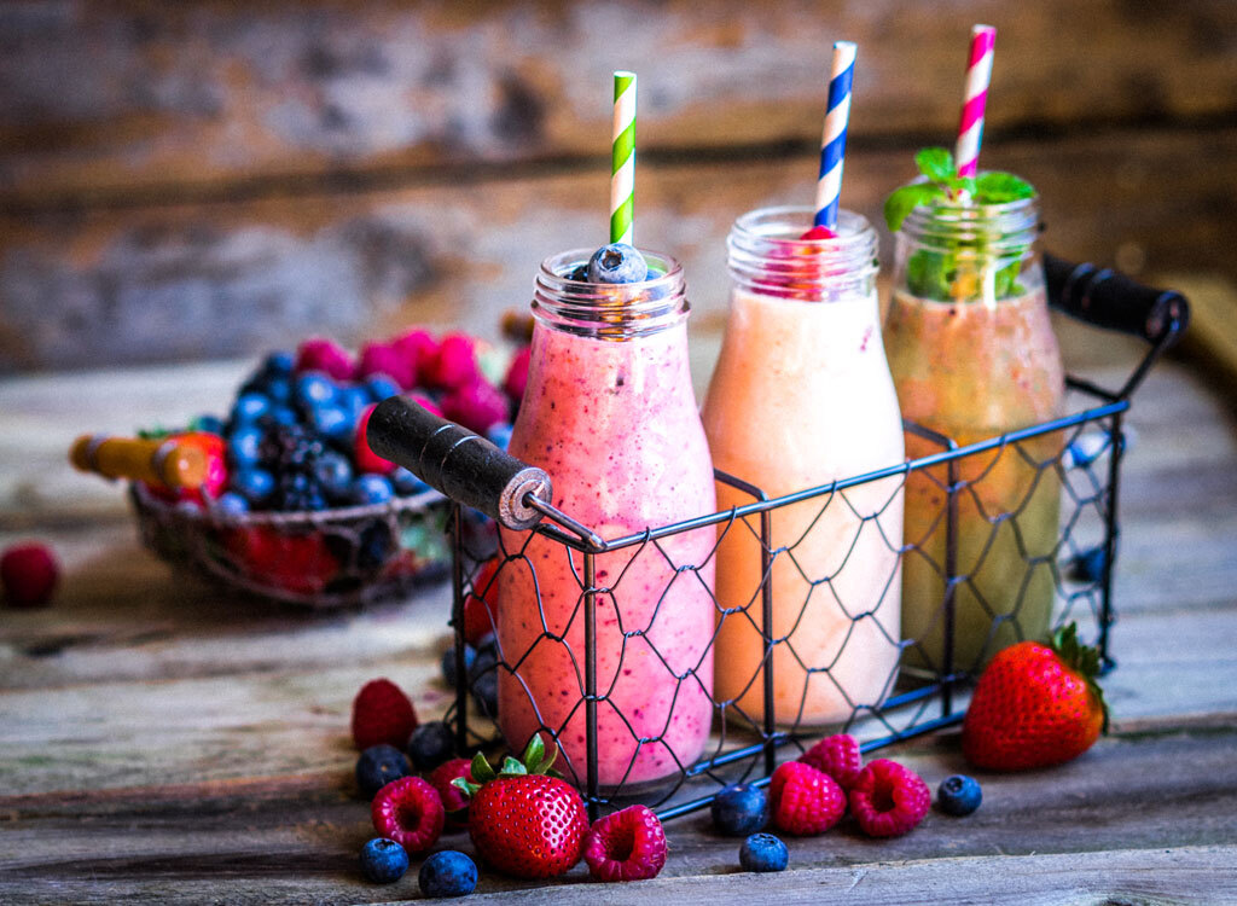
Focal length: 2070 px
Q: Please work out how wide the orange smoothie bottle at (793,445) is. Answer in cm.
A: Around 5 cm across.
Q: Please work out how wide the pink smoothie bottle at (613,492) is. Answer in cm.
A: Around 6 cm across.
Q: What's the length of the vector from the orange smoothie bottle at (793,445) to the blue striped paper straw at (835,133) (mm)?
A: About 90 mm, straight-line.
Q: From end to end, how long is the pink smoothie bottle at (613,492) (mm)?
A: My estimate is 150 mm.
